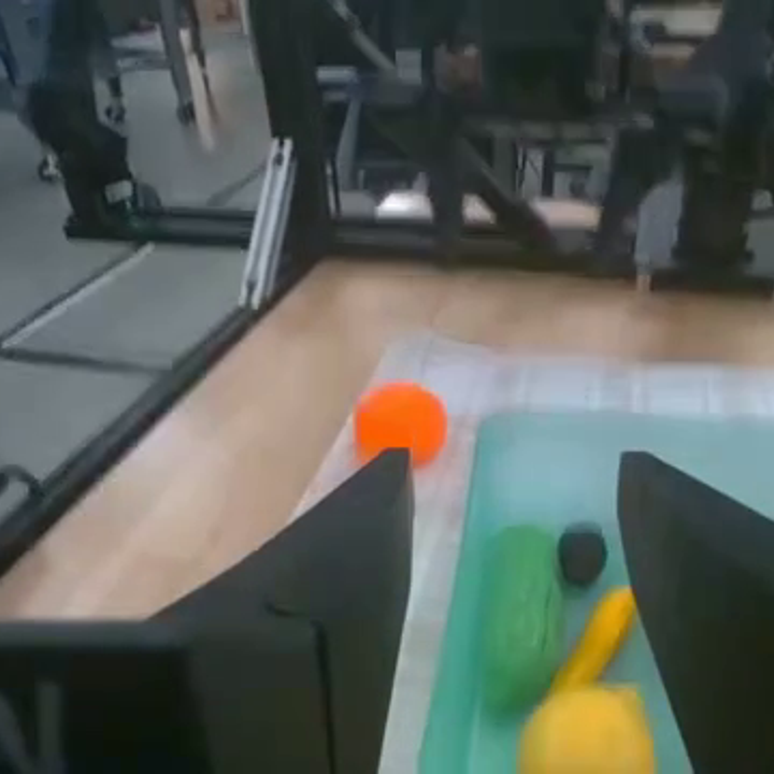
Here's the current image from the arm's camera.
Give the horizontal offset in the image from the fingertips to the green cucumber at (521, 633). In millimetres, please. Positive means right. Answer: 18
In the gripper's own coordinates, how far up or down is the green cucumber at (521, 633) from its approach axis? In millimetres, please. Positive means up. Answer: -127
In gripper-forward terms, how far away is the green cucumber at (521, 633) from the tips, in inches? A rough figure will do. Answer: 5
